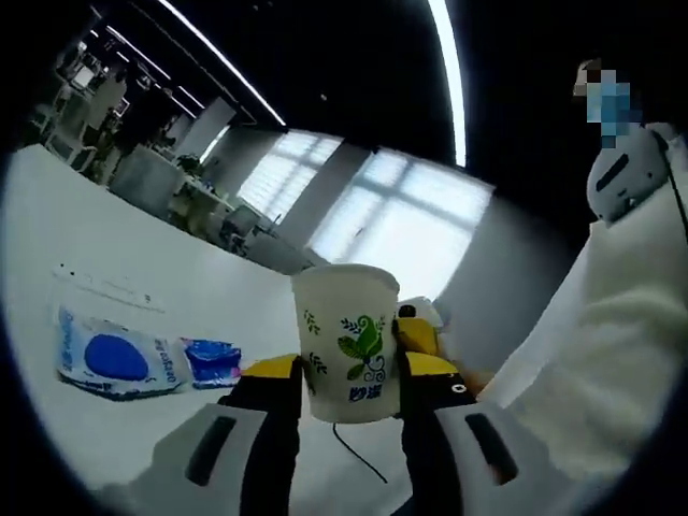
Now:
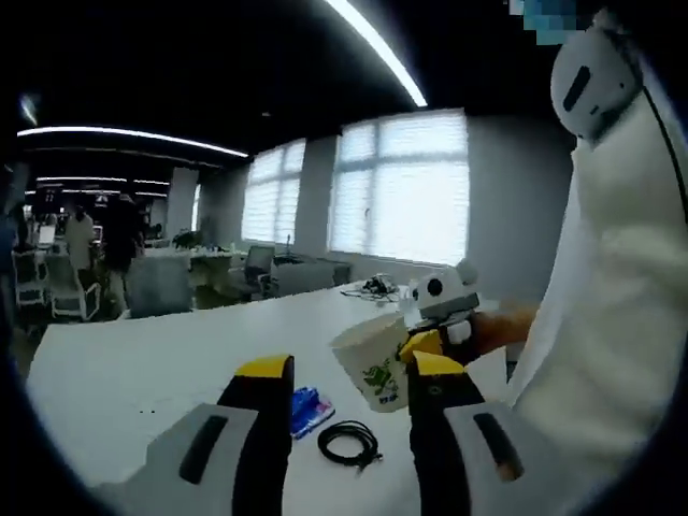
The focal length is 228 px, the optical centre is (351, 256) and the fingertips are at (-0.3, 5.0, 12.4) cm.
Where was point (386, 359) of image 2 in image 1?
[381, 318]
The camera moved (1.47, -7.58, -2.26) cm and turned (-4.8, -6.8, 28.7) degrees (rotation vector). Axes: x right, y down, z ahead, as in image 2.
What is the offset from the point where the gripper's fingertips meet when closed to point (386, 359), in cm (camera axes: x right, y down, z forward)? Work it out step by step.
Match in image 1: (381, 318)
Lens distortion: too large to triangulate
Estimated depth ≈ 17.4 cm
Right of the camera ≈ 2.9 cm
Down from the camera ≈ 8.6 cm
Offset = (right, down, depth) - fingertips = (2.9, 8.6, 17.4) - (-0.3, 5.0, 12.4) = (3.2, 3.6, 5.0) cm
Between the fingers? no
